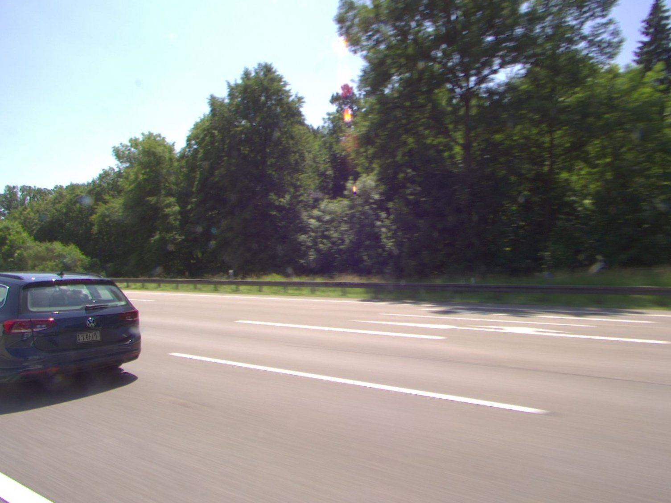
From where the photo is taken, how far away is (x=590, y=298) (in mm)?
16571

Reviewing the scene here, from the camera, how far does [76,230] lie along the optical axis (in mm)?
68853

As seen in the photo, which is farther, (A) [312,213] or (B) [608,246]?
(A) [312,213]

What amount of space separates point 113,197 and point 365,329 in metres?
61.4

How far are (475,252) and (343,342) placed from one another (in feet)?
74.7

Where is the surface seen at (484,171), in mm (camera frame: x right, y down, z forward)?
(10479, -5402, 30386)

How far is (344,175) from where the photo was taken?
43434 mm

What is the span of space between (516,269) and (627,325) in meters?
20.0

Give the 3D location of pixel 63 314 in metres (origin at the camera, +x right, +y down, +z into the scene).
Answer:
(-2.72, 0.61, 4.51)

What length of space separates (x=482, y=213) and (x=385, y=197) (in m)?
10.9

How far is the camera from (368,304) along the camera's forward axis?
694 inches

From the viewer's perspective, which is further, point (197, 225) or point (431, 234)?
point (197, 225)

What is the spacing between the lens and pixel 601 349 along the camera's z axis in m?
7.73

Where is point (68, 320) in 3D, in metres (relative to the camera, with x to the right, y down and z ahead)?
(-2.61, 0.65, 4.42)

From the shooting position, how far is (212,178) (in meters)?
46.8

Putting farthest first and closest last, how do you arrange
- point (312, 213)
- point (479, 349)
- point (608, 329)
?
point (312, 213) → point (608, 329) → point (479, 349)

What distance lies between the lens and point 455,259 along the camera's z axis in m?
30.0

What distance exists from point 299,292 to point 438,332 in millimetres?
15546

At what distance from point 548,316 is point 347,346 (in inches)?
304

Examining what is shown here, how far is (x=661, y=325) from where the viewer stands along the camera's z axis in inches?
424

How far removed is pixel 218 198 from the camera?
4642cm

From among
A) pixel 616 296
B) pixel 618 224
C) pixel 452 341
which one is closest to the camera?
pixel 452 341

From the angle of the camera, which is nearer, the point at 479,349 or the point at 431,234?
the point at 479,349
